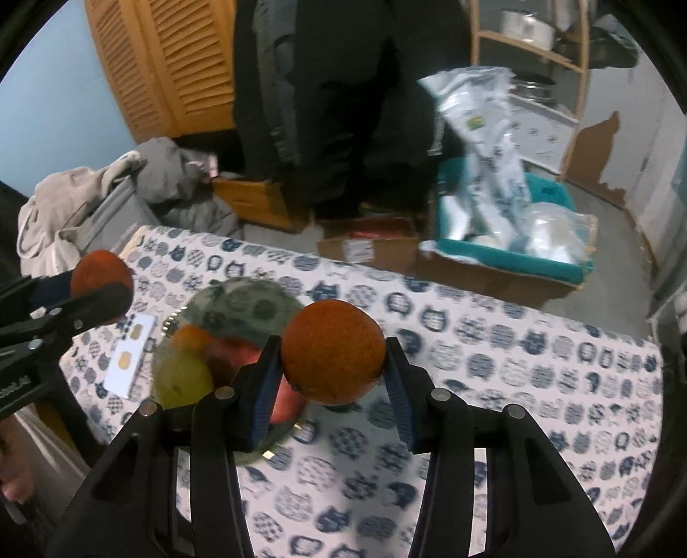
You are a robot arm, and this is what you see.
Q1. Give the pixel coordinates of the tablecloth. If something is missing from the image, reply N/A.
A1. [515, 386]

